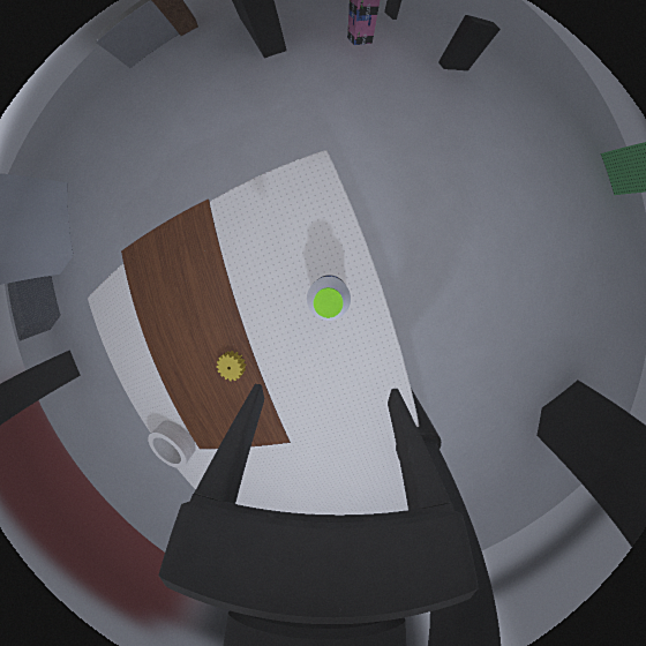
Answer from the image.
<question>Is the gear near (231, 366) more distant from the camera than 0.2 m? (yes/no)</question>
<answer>Yes</answer>
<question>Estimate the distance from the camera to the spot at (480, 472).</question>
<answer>1.35 m</answer>
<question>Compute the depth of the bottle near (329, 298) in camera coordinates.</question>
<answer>0.23 m</answer>
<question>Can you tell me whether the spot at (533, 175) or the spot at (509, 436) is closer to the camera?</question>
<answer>The spot at (533, 175)</answer>
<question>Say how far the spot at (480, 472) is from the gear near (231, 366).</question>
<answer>2.07 m</answer>
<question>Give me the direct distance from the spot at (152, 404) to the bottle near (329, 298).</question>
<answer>0.47 m</answer>
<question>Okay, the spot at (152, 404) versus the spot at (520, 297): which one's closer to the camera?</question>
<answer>The spot at (152, 404)</answer>
